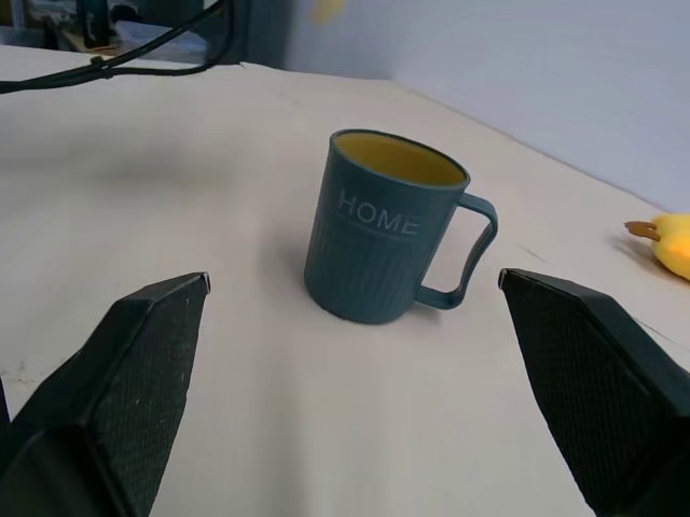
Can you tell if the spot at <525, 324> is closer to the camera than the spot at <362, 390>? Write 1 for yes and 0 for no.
1
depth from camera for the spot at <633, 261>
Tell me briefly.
Close to 40.9 centimetres.
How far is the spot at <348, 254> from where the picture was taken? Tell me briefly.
Depth: 21.7 centimetres.
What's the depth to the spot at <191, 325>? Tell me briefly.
9.2 centimetres, roughly.
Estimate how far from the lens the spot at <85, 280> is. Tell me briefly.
22.3 centimetres, roughly.
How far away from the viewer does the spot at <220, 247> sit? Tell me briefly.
The camera is 27.5 centimetres from the spot at <220, 247>.
